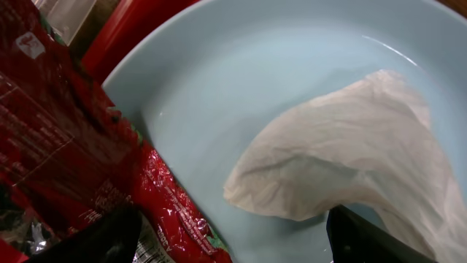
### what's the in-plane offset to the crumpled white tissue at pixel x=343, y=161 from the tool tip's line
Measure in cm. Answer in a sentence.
Correction is 4.7 centimeters to the right and 1.7 centimeters up.

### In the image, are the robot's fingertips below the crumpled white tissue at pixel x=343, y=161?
Yes.

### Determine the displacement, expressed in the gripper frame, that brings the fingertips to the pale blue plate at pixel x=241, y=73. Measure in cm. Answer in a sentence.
That's 0.4 centimeters to the right, 5.0 centimeters up and 3.1 centimeters forward.

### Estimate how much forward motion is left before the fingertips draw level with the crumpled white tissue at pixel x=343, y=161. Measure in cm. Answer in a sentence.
The crumpled white tissue at pixel x=343, y=161 is 1.4 centimeters ahead.

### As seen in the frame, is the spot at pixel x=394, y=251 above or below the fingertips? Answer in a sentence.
The spot at pixel x=394, y=251 appears below the fingertips in the frame.

